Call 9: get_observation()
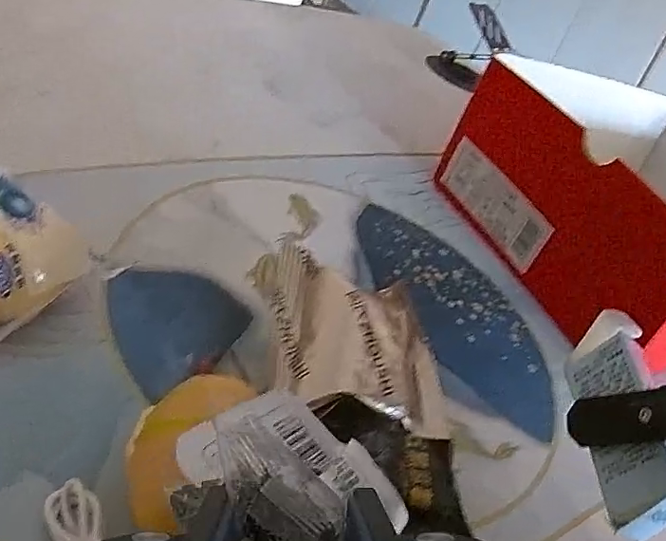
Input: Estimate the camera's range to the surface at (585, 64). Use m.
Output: 2.304
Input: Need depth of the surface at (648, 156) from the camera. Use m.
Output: 0.657
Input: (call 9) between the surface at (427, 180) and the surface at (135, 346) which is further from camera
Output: surface at (427, 180)
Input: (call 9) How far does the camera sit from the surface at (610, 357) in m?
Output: 0.265
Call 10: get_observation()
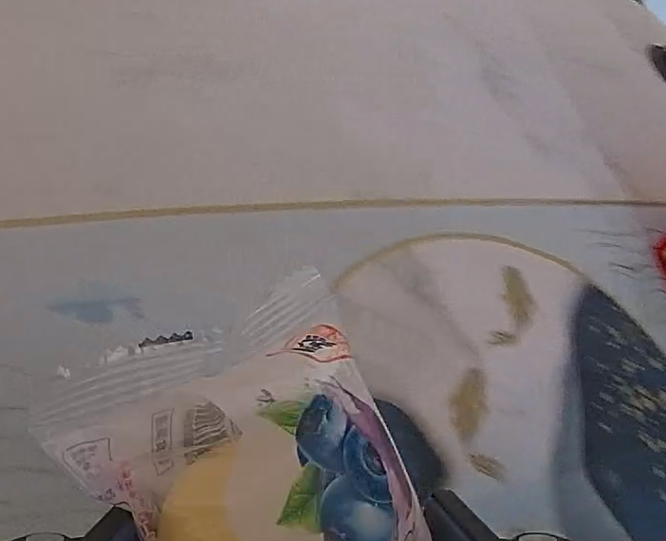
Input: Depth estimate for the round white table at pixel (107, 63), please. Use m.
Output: 0.330
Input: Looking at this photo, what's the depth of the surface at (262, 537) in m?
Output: 0.118
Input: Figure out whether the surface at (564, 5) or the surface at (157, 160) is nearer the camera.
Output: surface at (157, 160)
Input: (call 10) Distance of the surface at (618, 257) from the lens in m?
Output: 0.398
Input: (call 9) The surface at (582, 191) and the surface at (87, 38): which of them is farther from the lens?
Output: surface at (87, 38)
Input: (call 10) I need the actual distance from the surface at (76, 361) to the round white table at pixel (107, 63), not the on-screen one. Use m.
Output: 0.163
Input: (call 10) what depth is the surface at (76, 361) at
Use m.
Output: 0.241
